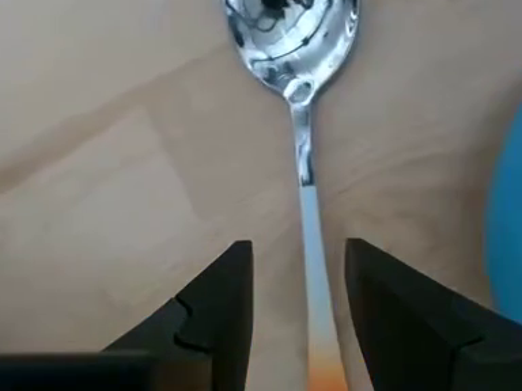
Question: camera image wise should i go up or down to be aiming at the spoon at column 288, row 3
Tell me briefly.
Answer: Should be up.

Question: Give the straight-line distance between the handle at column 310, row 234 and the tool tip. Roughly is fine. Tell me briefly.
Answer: Around 3 cm, I'd say.

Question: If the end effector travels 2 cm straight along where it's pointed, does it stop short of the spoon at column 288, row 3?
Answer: yep

